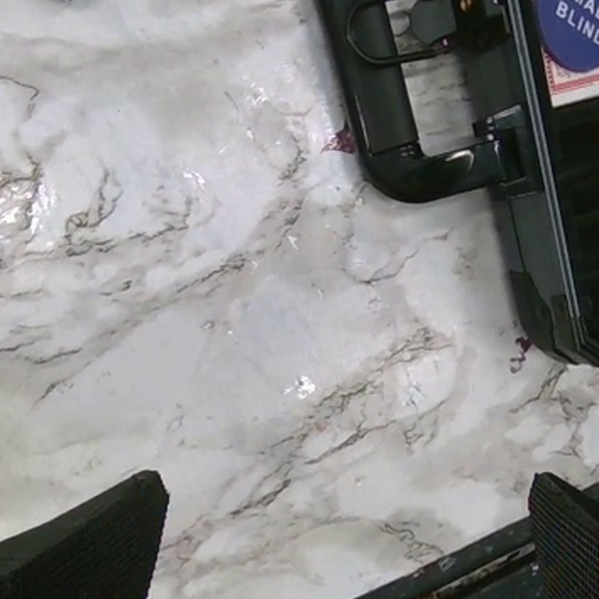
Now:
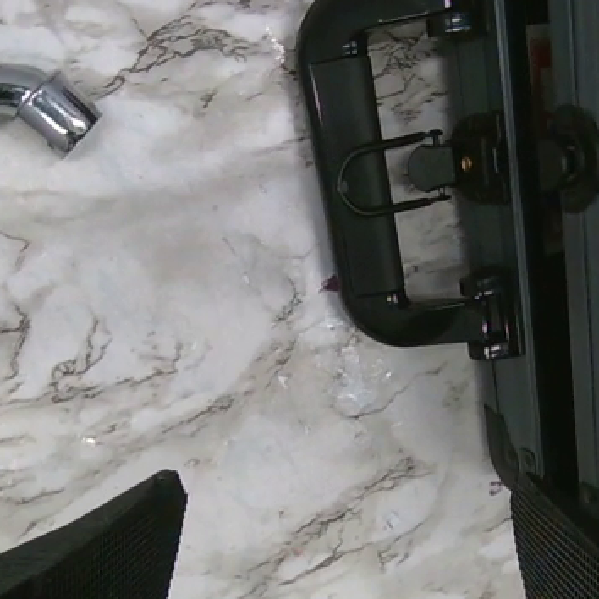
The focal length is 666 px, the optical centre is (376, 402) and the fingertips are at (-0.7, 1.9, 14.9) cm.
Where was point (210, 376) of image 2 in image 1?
[221, 233]
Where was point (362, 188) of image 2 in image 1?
[369, 39]
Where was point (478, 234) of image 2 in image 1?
[481, 83]
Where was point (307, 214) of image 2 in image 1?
[305, 71]
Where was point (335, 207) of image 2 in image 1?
[343, 58]
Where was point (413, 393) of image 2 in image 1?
[423, 259]
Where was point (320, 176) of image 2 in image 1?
[324, 28]
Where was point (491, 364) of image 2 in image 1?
[509, 209]
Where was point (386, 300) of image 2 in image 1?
[400, 152]
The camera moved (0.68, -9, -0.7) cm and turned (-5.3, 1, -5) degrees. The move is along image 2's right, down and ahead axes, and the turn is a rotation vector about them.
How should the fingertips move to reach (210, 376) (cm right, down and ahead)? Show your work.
In image 1: (221, 233)
Lens distortion: small
With the camera's turn undone = (221, 233) rotated by (5.3, -1, 5) degrees = (223, 151)
Disparity in y = 151 − 376 = -225 px
Pixels from centre = 151 − 402 = -251 px
Depth = (focal length × move down − pixels from centre × move ahead) ÷ disparity = (666 × (-9) − (-251) × (-0.7)) ÷ (-225) = (-5994 − 175.7) ÷ (-225) = -6169.7 ÷ (-225) = 27.4 cm
Right of the camera = (x − centre x) × depth ÷ focal length = (210 − 376) × 27.4 ÷ 666 = -6.8 cm
Down from the camera = (y − centre y) × depth ÷ focal length = (376 − 402) × 27.4 ÷ 666 = -1.1 cm
Offset = (right, down, depth) − fingertips = (-6.8, -1.1, 27.4) − (-0.7, 1.9, 14.9) = (-6.1, -3.0, 12.5) cm
Would closing now pinch that exact spot? no
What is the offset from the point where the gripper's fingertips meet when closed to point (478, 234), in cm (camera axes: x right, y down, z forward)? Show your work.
In image 1: (481, 83)
Lens distortion: small
With the camera's turn undone = (481, 83) rotated by (5.3, -1, 5) degrees = (506, 15)
Disparity in y = 15 − 234 = -219 px
Pixels from centre = 15 − 402 = -387 px
Depth = (focal length × move down − pixels from centre × move ahead) ÷ disparity = (666 × (-9) − (-387) × (-0.7)) ÷ (-219) = (-5994 − 270.9) ÷ (-219) = -6264.9 ÷ (-219) = 28.6 cm
Right of the camera = (x − centre x) × depth ÷ focal length = (478 − 376) × 28.6 ÷ 666 = 4.4 cm
Down from the camera = (y − centre y) × depth ÷ focal length = (234 − 402) × 28.6 ÷ 666 = -7.2 cm
Offset = (right, down, depth) − fingertips = (4.4, -7.2, 28.6) − (-0.7, 1.9, 14.9) = (5.1, -9.1, 13.7) cm
Would closing now pinch that exact spot? no
